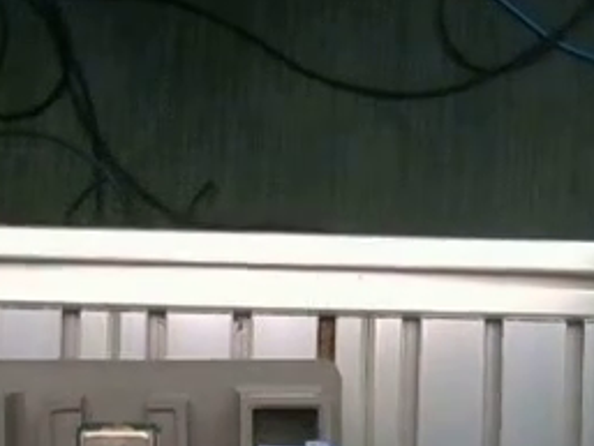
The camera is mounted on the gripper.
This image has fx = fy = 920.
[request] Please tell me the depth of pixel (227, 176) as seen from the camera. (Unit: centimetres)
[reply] 126.8cm
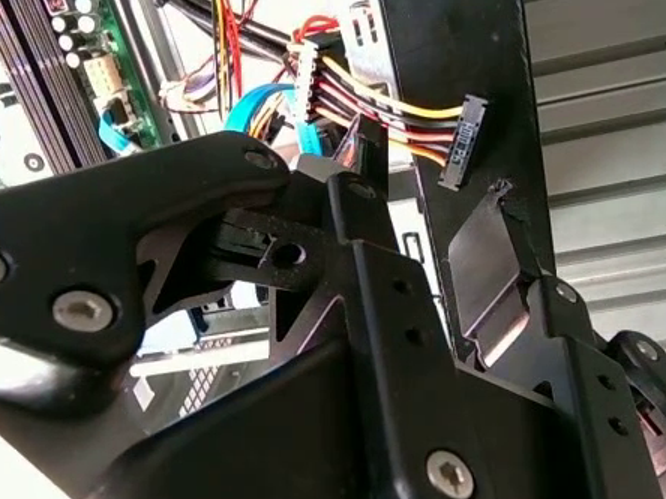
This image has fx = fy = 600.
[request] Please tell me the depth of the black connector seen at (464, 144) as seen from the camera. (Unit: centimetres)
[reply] 15.1cm
